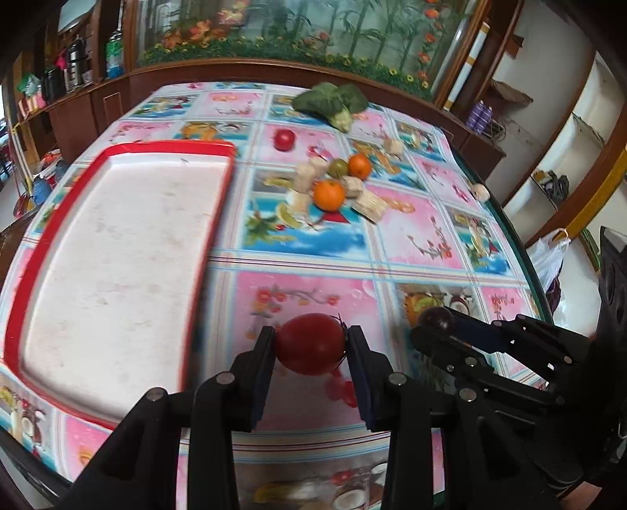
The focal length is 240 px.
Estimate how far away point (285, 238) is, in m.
0.221
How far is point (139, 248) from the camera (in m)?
0.175
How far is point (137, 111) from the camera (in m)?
0.308
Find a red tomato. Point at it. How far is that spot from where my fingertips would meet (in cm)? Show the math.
Where the fingertips would meet: at (309, 333), depth: about 13.1 cm
Red tomato: at (310, 342), depth: about 10.0 cm
Forward = object depth - fingertip depth = 10.0 - 13.1 = -3.1 cm
Right of the fingertips: about 0.0 cm
Down from the fingertips: about -0.4 cm
Distance = sqrt(forward^2 + right^2 + down^2) = sqrt((-3.1)^2 + 0.0^2 + (-0.4)^2) = 3.1 cm
